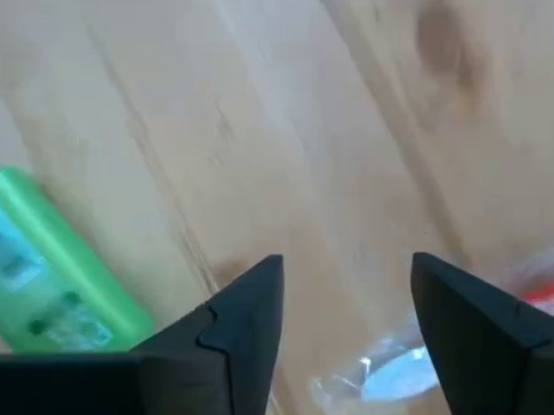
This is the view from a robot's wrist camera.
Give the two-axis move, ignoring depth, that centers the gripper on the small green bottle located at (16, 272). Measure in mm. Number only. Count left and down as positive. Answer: (+105, +8)
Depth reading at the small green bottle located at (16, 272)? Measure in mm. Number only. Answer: 120
